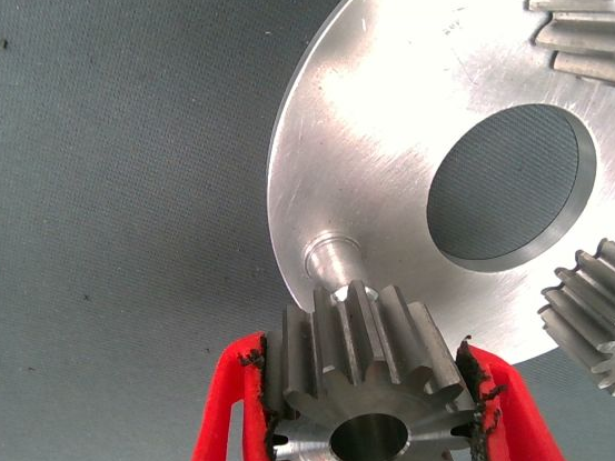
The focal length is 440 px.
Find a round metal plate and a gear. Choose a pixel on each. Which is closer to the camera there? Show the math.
Round metal plate: pixel (415, 59), depth ≈ 9.8 cm
Gear: pixel (603, 314), depth ≈ 11.8 cm
Depths: 9.8 < 11.8
Closer: round metal plate
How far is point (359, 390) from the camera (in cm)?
7.6
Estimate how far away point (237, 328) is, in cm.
14.0
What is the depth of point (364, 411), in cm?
7.8
